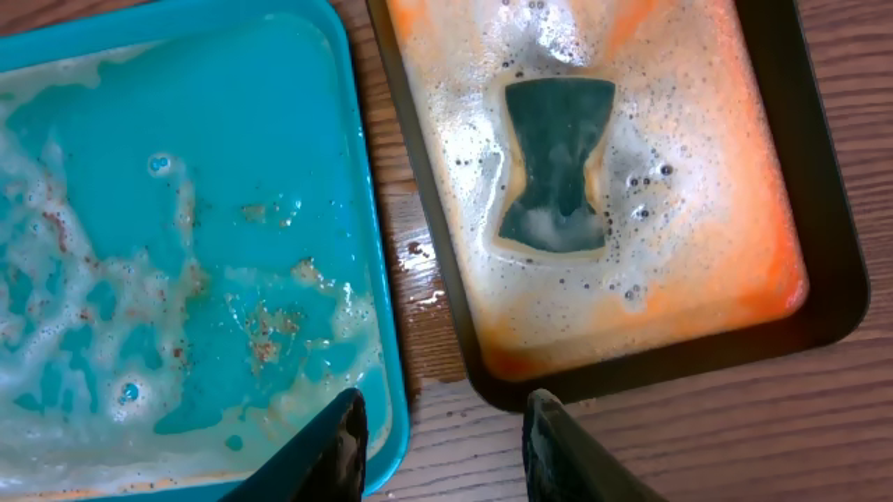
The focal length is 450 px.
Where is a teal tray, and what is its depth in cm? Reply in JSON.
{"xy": [183, 239], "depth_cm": 27.8}
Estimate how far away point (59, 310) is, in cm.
29.0
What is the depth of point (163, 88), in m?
0.275
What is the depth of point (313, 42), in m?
0.264
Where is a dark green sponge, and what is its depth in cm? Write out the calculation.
Position in the image: (560, 165)
Edge pixels: (553, 251), (560, 79)
Span in pixels = sqrt((560 - 553)^2 + (251 - 79)^2) = 172 px
Real span ≈ 8.9 cm
Depth = focal length * real span / span in pixels = 450 * 8.9 / 172 = 23.3 cm
